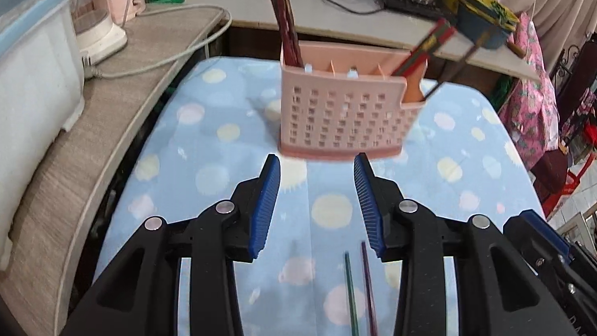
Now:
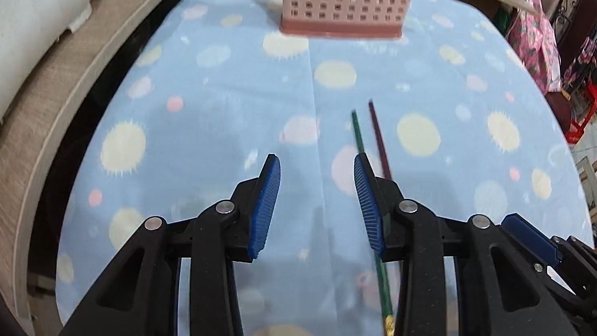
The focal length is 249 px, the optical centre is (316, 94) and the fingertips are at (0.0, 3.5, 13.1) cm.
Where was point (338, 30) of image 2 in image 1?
[338, 155]
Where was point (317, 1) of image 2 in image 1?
[317, 132]
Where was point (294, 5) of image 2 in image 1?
[292, 134]
